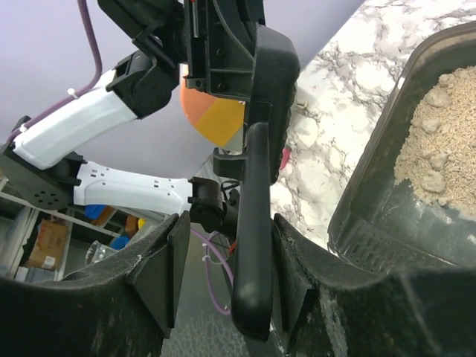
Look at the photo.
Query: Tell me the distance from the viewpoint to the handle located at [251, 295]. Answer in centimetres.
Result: 9 cm
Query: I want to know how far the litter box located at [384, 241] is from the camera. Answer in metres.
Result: 0.34 m
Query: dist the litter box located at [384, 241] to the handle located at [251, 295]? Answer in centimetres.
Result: 31 cm
